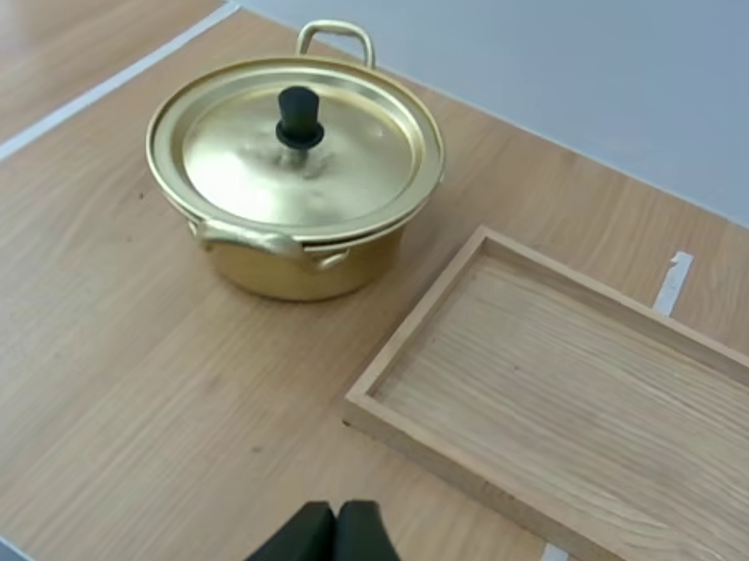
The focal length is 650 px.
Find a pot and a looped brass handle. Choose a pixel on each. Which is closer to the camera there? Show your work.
Pot: at (299, 161), depth ≈ 36.5 cm
Looped brass handle: at (326, 25), depth ≈ 42.4 cm
Comparison: 36.5 < 42.4
Closer to the camera: pot
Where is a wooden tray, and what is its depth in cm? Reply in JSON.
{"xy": [665, 457], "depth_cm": 36.0}
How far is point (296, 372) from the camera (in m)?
0.37
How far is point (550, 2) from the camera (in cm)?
45.4
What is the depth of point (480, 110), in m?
0.54
